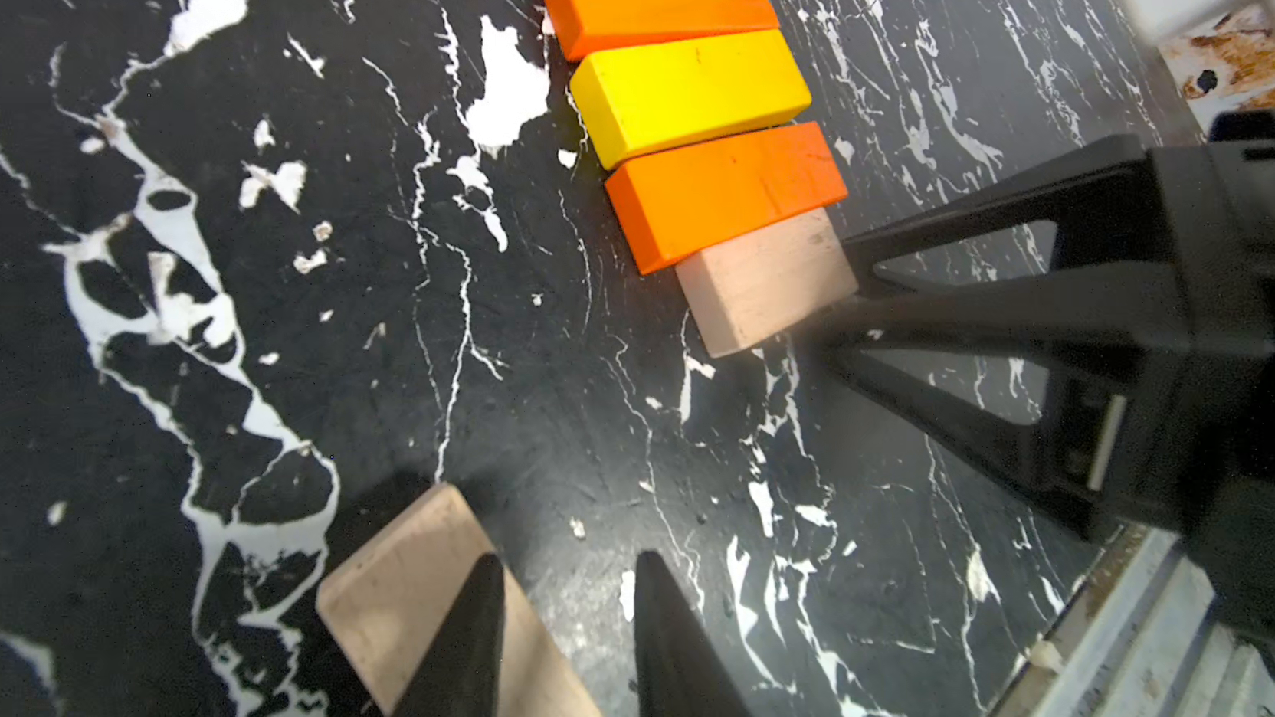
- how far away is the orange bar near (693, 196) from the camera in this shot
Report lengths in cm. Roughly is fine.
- 15 cm
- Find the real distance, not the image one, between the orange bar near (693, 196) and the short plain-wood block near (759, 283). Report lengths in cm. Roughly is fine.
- 3 cm
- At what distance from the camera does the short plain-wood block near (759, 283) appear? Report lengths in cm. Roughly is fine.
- 15 cm
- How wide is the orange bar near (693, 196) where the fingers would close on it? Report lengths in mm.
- 29 mm
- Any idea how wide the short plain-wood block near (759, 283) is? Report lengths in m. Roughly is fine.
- 0.03 m
